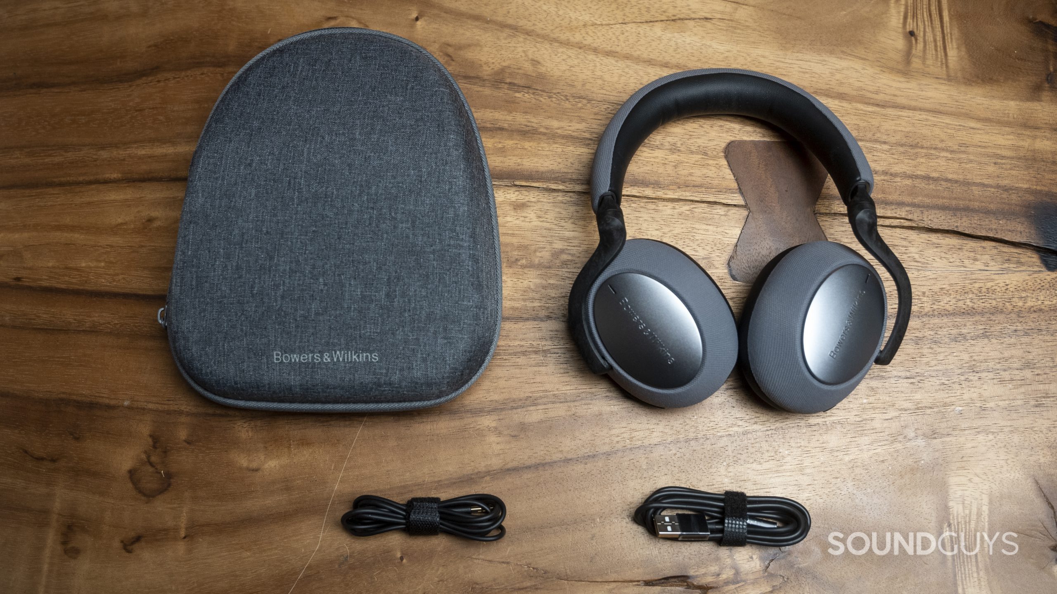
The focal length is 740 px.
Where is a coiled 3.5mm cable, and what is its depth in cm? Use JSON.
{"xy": [428, 517], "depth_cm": 43.6}
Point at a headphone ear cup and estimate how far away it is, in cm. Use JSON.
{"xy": [811, 326], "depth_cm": 43.3}
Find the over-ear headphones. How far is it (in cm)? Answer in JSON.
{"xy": [788, 297], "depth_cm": 44.0}
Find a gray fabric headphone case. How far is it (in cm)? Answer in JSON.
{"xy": [338, 235], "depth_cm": 44.4}
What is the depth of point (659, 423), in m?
0.476
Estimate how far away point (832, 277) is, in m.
0.439
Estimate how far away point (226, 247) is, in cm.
44.5
